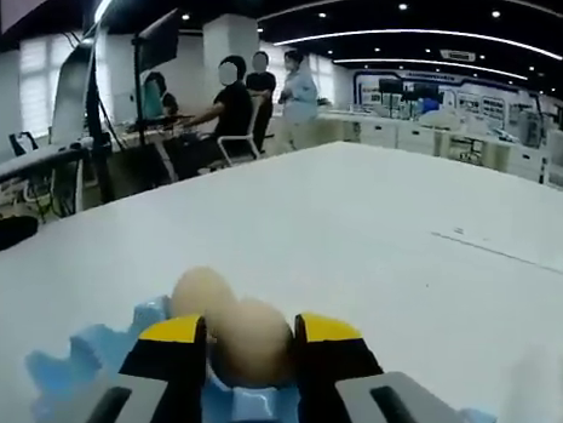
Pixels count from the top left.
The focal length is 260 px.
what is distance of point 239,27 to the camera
Looks like 3.50 m.
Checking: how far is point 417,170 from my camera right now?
Looks like 0.57 m.
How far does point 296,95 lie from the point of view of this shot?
I'd say 2.67 m.
